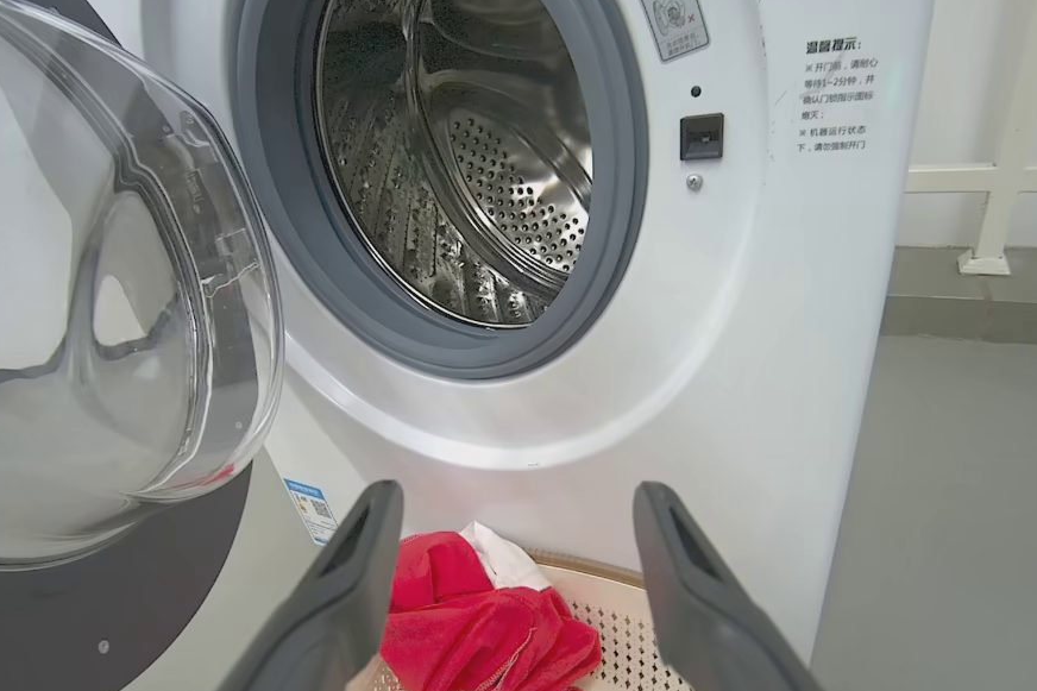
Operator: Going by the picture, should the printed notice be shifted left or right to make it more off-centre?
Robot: Right
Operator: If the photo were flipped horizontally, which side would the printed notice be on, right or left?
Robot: Left
